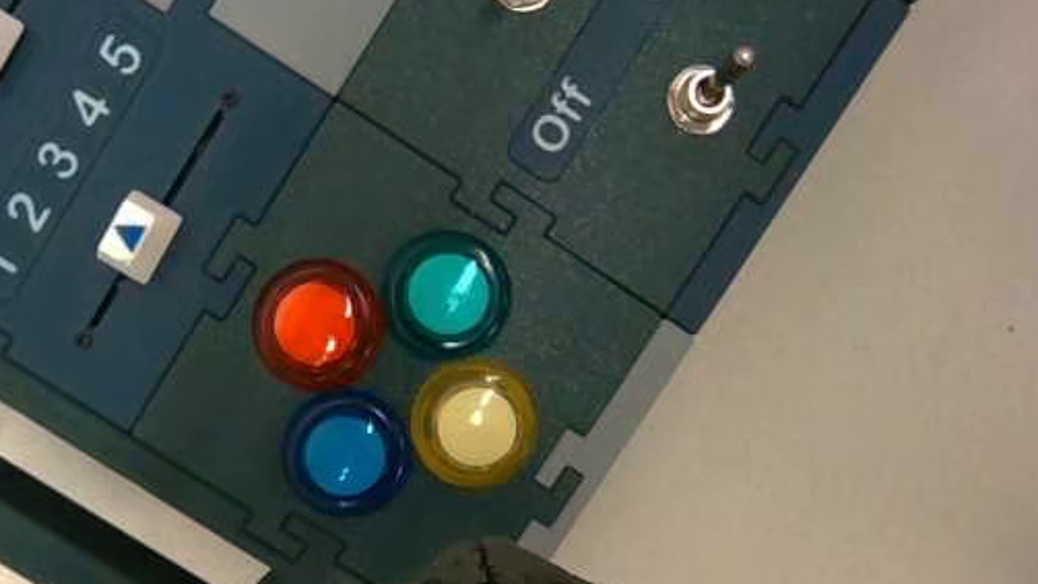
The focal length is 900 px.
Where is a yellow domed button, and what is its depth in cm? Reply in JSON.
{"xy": [475, 426], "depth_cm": 22.4}
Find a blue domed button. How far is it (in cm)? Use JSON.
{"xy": [345, 455], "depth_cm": 22.4}
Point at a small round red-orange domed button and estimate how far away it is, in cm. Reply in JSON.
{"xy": [314, 325], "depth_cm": 22.0}
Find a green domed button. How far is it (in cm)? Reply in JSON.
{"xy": [450, 294], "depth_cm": 21.9}
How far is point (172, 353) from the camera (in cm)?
22.8
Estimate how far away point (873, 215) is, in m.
0.317
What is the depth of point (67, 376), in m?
0.227
